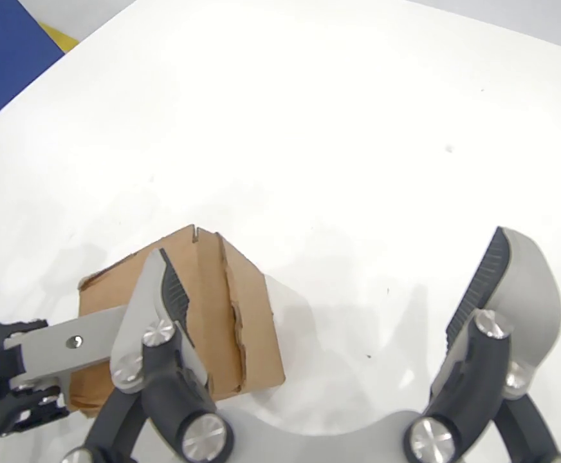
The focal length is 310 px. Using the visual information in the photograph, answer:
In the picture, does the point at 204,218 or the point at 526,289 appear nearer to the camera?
the point at 526,289

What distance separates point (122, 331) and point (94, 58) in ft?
1.59

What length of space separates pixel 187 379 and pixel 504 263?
0.09 metres

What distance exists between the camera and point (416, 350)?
0.650 ft

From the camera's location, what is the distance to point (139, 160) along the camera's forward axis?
0.33 m

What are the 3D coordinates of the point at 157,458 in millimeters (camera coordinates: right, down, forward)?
(-79, 146, 202)

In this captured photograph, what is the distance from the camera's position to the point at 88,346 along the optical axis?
0.481 feet

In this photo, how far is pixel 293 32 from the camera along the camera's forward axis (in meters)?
0.37

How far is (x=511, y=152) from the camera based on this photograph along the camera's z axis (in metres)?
0.24

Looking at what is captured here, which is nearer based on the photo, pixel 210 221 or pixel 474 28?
pixel 210 221

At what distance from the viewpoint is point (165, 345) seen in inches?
3.17

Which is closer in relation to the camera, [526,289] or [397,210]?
[526,289]

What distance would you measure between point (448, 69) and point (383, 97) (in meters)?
0.08

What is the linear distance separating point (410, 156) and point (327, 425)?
0.718 ft

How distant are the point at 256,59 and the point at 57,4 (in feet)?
9.11

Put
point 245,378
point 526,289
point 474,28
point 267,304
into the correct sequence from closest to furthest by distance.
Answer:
1. point 526,289
2. point 245,378
3. point 267,304
4. point 474,28

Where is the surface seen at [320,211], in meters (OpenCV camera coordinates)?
(0.037, -0.018, 0.258)

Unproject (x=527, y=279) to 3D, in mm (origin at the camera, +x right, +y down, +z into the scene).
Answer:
(62, 12, 70)

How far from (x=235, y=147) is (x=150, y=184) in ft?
0.30

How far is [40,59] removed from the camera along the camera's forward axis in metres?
1.09

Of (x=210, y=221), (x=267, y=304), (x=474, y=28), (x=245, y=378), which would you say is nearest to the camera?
(x=245, y=378)

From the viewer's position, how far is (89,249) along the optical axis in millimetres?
292

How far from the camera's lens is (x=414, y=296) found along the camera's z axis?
212 millimetres
